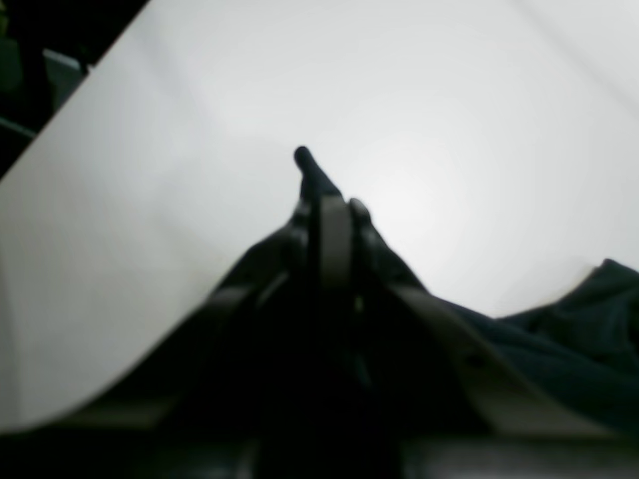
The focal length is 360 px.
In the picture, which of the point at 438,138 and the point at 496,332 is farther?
the point at 438,138

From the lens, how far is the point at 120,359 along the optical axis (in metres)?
0.190

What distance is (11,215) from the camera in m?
0.216

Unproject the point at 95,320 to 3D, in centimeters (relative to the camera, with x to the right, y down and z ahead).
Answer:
(-12.2, 4.4, 19.7)

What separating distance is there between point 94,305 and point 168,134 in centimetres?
11.6

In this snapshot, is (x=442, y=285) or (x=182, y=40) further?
(x=182, y=40)

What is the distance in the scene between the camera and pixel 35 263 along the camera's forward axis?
0.206 m

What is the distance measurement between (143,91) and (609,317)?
12.72 inches

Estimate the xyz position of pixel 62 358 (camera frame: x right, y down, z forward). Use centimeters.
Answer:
(-13.5, 6.2, 18.9)

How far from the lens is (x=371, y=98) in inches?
10.17

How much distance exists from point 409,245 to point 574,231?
110 mm

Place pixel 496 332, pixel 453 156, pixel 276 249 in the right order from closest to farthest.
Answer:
1. pixel 276 249
2. pixel 496 332
3. pixel 453 156

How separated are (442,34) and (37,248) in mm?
317

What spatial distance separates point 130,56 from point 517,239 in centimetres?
29.3

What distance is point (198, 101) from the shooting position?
250mm

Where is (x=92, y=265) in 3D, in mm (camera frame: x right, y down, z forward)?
(-130, 15, 207)

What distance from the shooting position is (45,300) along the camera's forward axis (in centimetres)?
19.9

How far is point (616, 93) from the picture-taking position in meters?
0.274

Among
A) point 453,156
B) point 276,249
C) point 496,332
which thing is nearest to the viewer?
point 276,249

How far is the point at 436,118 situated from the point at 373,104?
0.150ft

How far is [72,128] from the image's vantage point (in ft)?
0.782

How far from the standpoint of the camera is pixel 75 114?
242mm
